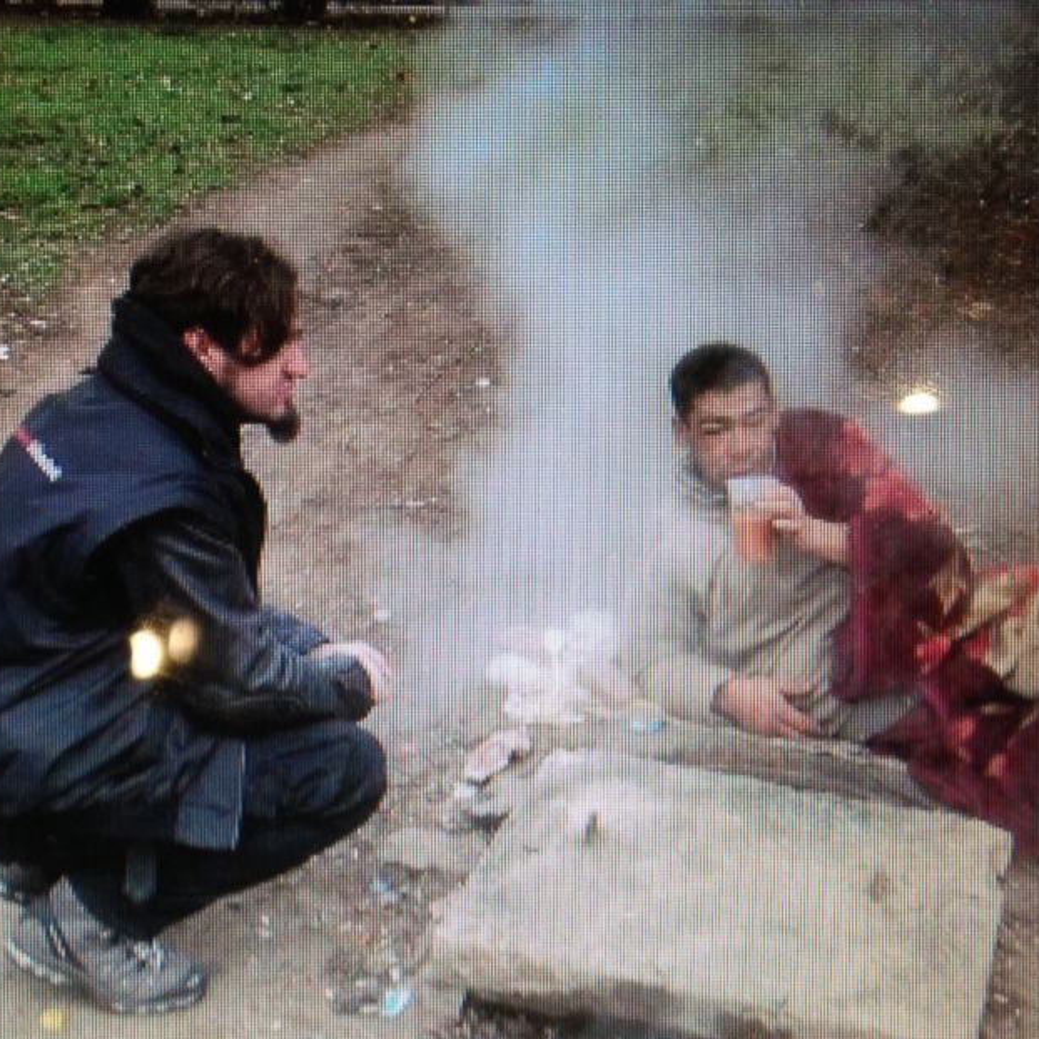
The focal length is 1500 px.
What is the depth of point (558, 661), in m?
3.818
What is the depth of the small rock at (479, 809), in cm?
334.0
